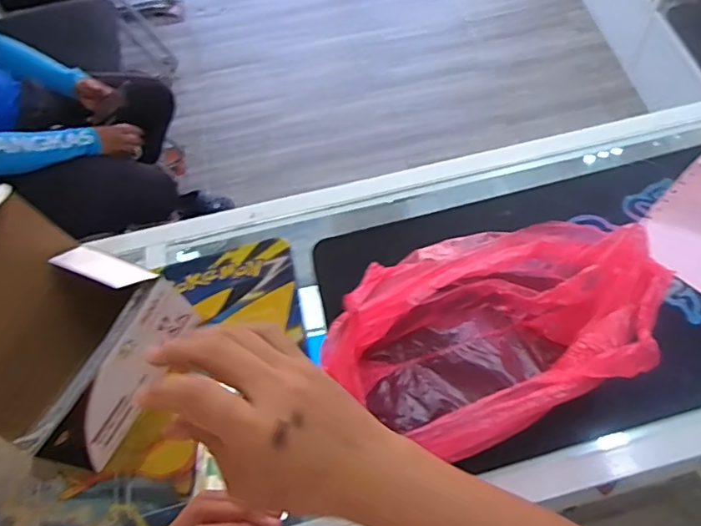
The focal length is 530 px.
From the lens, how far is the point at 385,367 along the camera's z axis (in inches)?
20.89

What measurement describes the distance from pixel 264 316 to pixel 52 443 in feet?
0.695

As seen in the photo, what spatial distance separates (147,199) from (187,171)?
22.61 inches

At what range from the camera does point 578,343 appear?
43.0 centimetres

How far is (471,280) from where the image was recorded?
52.2cm

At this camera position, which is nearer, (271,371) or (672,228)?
(271,371)

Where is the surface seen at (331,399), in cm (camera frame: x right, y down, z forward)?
(-0.9, 8.0, 30.8)

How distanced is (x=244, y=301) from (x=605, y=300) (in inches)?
14.95

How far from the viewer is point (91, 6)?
6.810ft

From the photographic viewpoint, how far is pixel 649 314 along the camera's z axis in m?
0.411

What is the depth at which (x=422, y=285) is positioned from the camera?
501mm

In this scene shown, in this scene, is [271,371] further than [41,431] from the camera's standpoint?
No

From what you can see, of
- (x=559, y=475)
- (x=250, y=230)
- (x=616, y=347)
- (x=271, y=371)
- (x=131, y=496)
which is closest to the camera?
(x=271, y=371)

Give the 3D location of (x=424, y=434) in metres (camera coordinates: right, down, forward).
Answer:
(0.064, 0.143, 0.428)

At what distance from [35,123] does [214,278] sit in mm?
1148

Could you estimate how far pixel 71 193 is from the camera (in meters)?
1.431

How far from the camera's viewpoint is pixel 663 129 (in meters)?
0.631

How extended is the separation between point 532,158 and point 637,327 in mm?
316

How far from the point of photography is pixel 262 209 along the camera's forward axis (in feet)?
2.181

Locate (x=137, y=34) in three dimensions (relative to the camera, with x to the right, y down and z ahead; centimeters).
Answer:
(-80.3, -88.3, 221.2)

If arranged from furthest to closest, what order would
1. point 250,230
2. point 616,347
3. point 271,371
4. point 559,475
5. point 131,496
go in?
point 250,230
point 131,496
point 559,475
point 616,347
point 271,371

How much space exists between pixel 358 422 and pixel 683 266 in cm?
45.7
